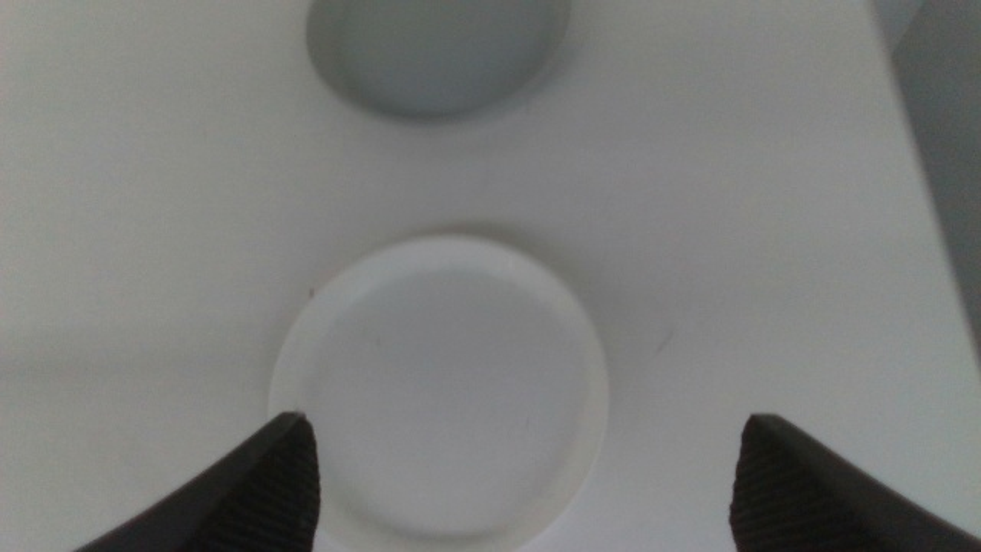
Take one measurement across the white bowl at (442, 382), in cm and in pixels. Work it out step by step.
True size ≈ 19.6 cm
Edge pixels: (269, 393), (607, 393)
Size in pixels = 607 - 269 = 338 px
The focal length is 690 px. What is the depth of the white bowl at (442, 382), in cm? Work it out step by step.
Distance from the camera = focal length * true size / size in pixels = 690 * 19.6 / 338 = 40.0 cm
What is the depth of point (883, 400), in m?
0.369
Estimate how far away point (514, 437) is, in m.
0.380
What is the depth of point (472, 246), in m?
0.423
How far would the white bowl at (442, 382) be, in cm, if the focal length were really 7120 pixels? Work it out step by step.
Distance from the camera = focal length * true size / size in pixels = 7120 * 19.6 / 338 = 412.9 cm
